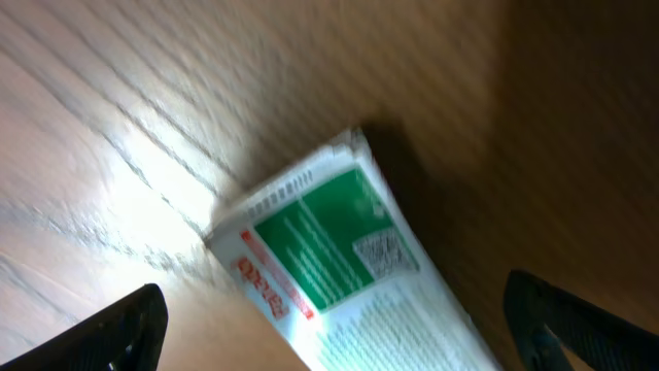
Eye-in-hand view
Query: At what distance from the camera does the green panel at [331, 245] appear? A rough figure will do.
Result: 0.09 m.
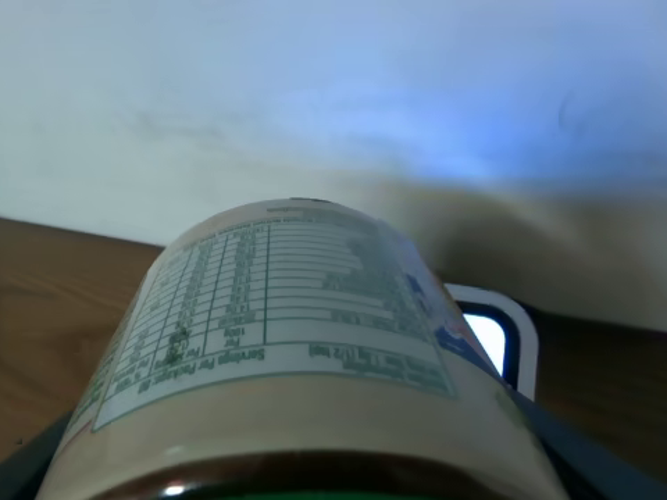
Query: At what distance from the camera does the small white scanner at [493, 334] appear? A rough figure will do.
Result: 0.21 m.
